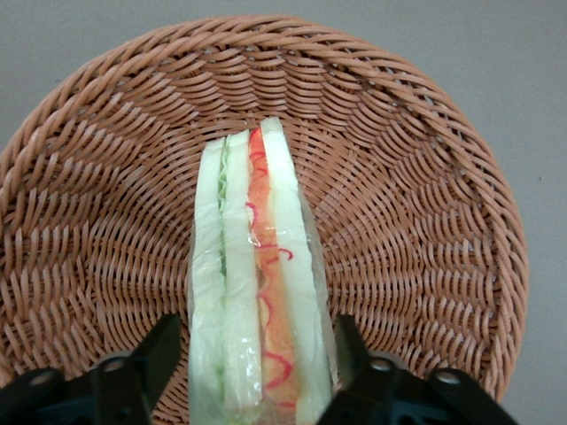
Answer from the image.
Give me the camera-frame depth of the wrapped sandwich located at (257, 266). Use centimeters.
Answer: about 13.3 cm
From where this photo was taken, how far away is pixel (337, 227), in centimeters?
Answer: about 21.6 cm
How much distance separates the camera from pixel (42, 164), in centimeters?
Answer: about 17.3 cm
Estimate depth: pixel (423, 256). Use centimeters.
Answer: about 22.0 cm
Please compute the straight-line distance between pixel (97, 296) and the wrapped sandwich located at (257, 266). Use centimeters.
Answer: about 14.5 cm
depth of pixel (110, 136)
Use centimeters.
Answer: about 18.9 cm
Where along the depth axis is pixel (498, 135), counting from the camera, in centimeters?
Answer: about 22.7 cm
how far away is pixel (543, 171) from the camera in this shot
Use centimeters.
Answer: about 23.1 cm
